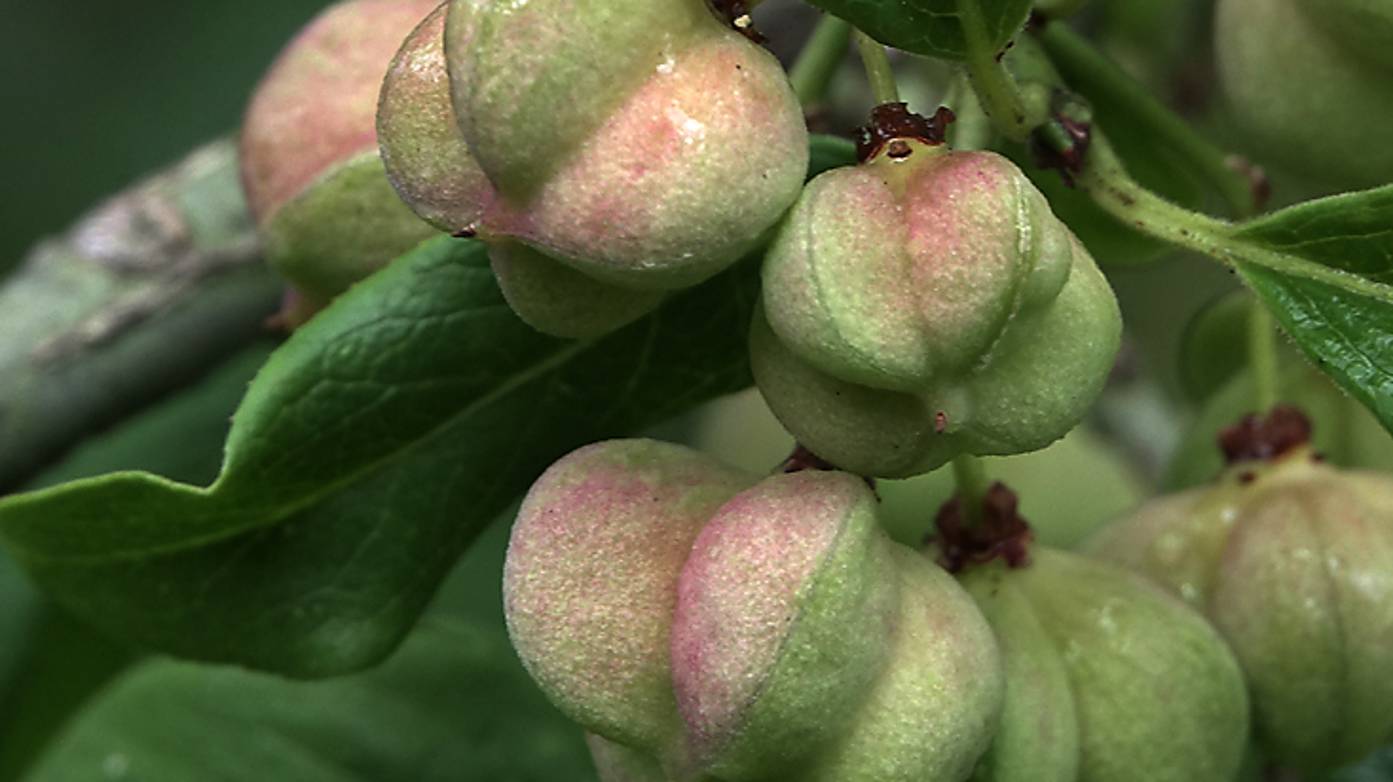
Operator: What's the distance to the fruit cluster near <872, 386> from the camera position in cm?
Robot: 9.0 centimetres
